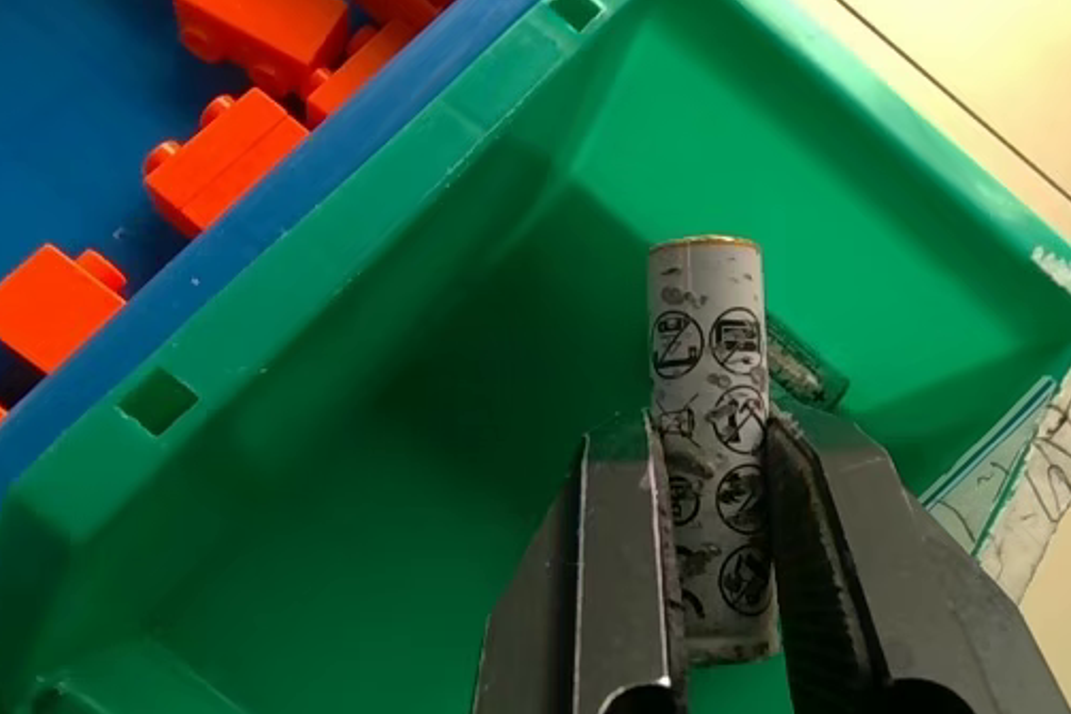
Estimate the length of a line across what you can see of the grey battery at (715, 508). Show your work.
Actual size ~ 4.9 cm
Edge pixels: (705, 237), (721, 658)
Size in pixels = sqrt((721 - 705)**2 + (658 - 237)**2) = 421 px
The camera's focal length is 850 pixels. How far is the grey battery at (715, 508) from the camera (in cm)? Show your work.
Depth = focal length * actual size / size in pixels = 850 * 4.9 / 421 = 9.9 cm
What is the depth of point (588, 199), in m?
0.201
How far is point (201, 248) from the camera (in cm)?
11.8
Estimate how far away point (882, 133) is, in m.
0.147
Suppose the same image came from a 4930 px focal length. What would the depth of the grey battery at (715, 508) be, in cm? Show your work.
Depth = focal length * actual size / size in pixels = 4930 * 4.9 / 421 = 57.4 cm
